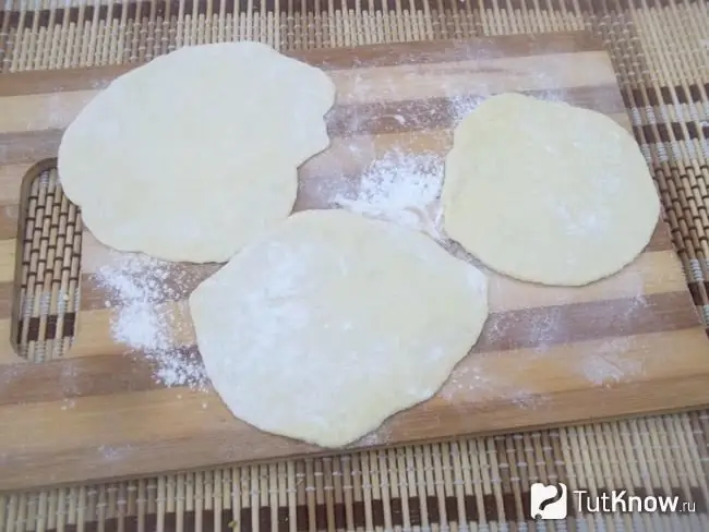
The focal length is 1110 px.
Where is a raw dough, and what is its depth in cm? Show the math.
Location: (336, 324)
Edges: (201, 352), (484, 293)
Span in pixels = √((484 - 201)² + (352 - 293)²) = 289 px
Real span ≈ 12.2 cm
Distance from the camera = focal length · real span / span in pixels = 1110 · 12.2 / 289 = 46.9 cm
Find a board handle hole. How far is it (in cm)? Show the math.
Location: (46, 266)
Edges: (44, 360), (48, 159)
Span in pixels = √((48 - 44)² + (360 - 159)²) = 201 px
Real span ≈ 8.9 cm
Distance from the camera = focal length · real span / span in pixels = 1110 · 8.9 / 201 = 49.1 cm
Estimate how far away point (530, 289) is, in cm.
47.8
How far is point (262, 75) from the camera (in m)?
0.53
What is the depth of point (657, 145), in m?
0.53
